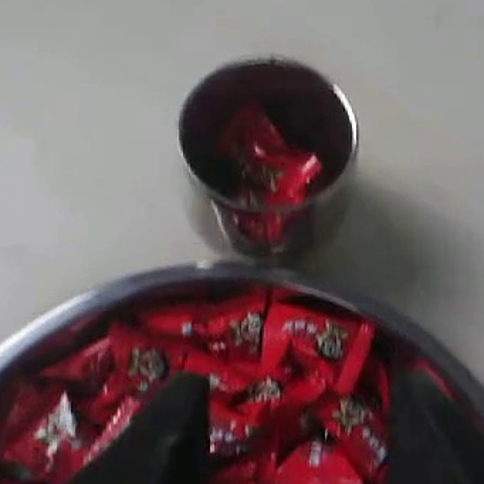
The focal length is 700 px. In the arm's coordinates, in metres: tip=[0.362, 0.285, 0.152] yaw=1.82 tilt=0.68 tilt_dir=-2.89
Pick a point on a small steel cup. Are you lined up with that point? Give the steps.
Small steel cup: pixel (308, 108)
Spot straight below the gripper: (292, 447)
Error right in the image ≈ 0.004 m
Error up in the image ≈ 0.129 m
Image right, in the arm's axes = (cos(yaw), sin(yaw)) = (cos(1.82), sin(1.82)) = (-0.247, 0.969)
Image up, in the arm's axes = (-sin(yaw), cos(yaw)) = (-0.969, -0.247)
Move = error right * image right + error up * image up = 0.004 * (-0.247, 0.969) + 0.129 * (-0.969, -0.247) = (-0.126, -0.028) m
Goal = tip + move = (0.362, 0.285) + (-0.126, -0.028) = (0.236, 0.257) m
Distance to move = sqrt((-0.126)^2 + (-0.028)^2) = 0.129 m
Lined up (within 0.02 m)? 0.129 >= 0.02, so no
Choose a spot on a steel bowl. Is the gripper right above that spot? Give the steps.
Steel bowl: pixel (66, 328)
Spot straight below the gripper: (292, 447)
Error right in the image ≈ -0.085 m
Error up in the image ≈ 0.040 m
Image right, in the arm's axes = (cos(yaw), sin(yaw)) = (cos(1.82), sin(1.82)) = (-0.247, 0.969)
Image up, in the arm's axes = (-sin(yaw), cos(yaw)) = (-0.969, -0.247)
Move = error right * image right + error up * image up = -0.085 * (-0.247, 0.969) + 0.040 * (-0.969, -0.247) = (-0.018, -0.092) m
Goal = tip + move = (0.362, 0.285) + (-0.018, -0.092) = (0.344, 0.193) m
Distance to move = sqrt((-0.018)^2 + (-0.092)^2) = 0.094 m
Lined up (within 0.02 m)? 0.094 >= 0.02, so no
